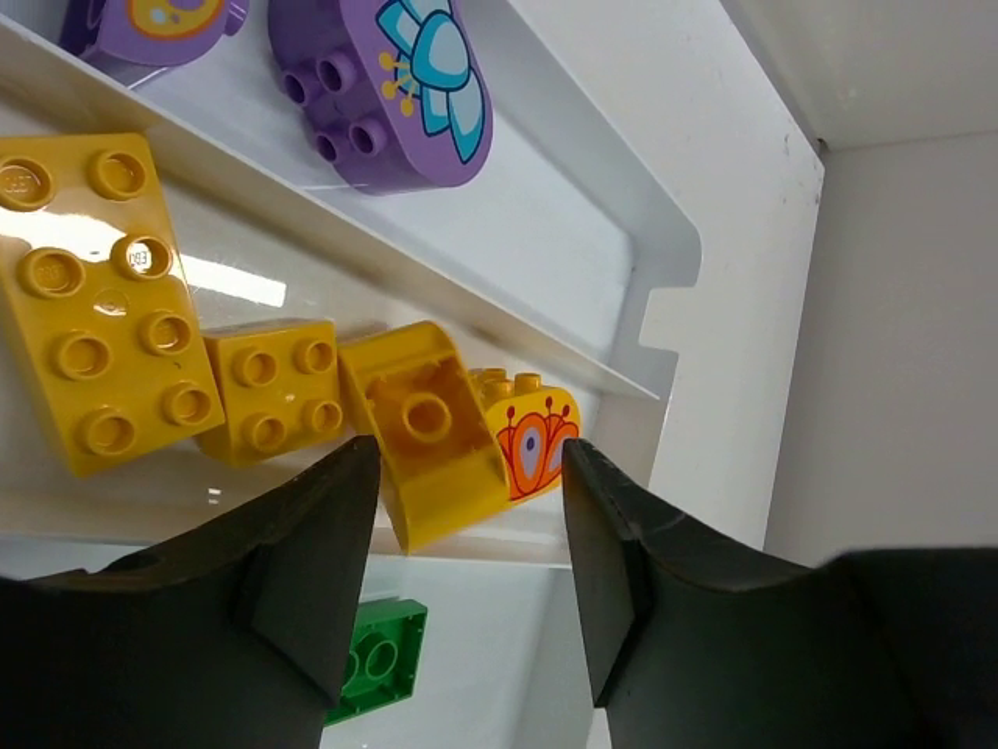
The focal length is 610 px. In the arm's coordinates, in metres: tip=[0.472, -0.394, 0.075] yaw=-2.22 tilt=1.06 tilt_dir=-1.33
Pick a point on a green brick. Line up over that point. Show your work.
Green brick: pixel (385, 640)
Spot straight below the gripper: (435, 439)
Error right in the picture ≈ 0.006 m (as if seen from straight overhead; perspective puts the point's pixel left of the landing spot)
Error up in the picture ≈ -0.073 m
Picture right, in the arm's axes = (cos(yaw), sin(yaw)) = (cos(-2.22), sin(-2.22)) = (-0.605, -0.797)
Picture up, in the arm's axes = (-sin(yaw), cos(yaw)) = (0.797, -0.605)
Move = error right · picture right + error up · picture up = 0.006 · (-0.605, -0.797) + (-0.073) · (0.797, -0.605) = (-0.062, 0.039) m
Target = tip + move = (0.472, -0.394) + (-0.062, 0.039) = (0.410, -0.355) m
Distance to move = √((-0.062)² + 0.039²) = 0.073 m
Lined up before the move (within 0.02 m)? 0.073 ≥ 0.02, so no
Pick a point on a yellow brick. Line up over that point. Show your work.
Yellow brick: pixel (99, 320)
Spot straight below the gripper: (435, 439)
Error right in the picture ≈ -0.069 m
Error up in the picture ≈ 0.033 m
Picture right, in the arm's axes = (cos(yaw), sin(yaw)) = (cos(-2.22), sin(-2.22)) = (-0.605, -0.797)
Picture up, in the arm's axes = (-sin(yaw), cos(yaw)) = (0.797, -0.605)
Move = error right · picture right + error up · picture up = -0.069 · (-0.605, -0.797) + 0.033 · (0.797, -0.605) = (0.068, 0.035) m
Target = tip + move = (0.472, -0.394) + (0.068, 0.035) = (0.540, -0.359) m
Distance to move = √(0.068² + 0.035²) = 0.076 m
Lined up before the move (within 0.02 m)? 0.076 ≥ 0.02, so no
